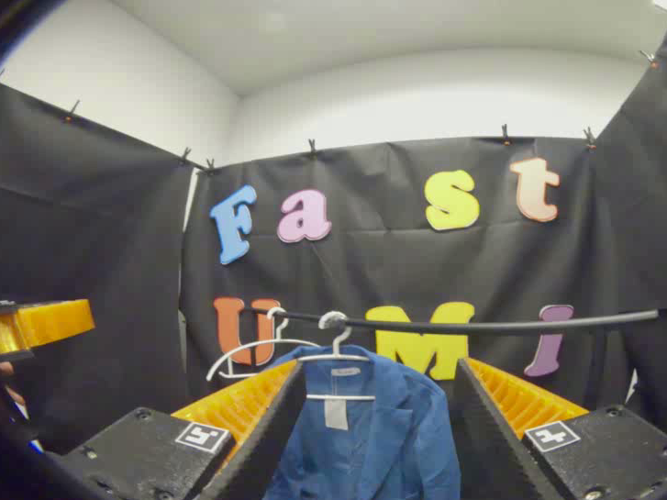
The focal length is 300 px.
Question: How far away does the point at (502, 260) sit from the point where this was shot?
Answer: 84.2 cm

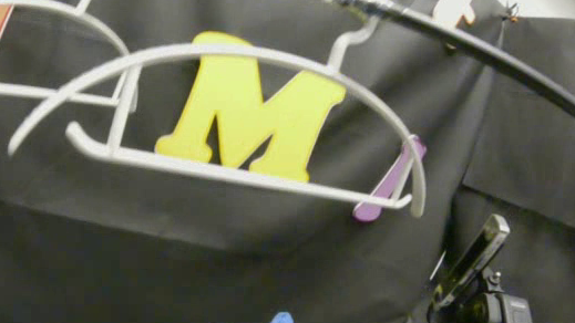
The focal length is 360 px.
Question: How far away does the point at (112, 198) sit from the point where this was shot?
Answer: 57.5 cm

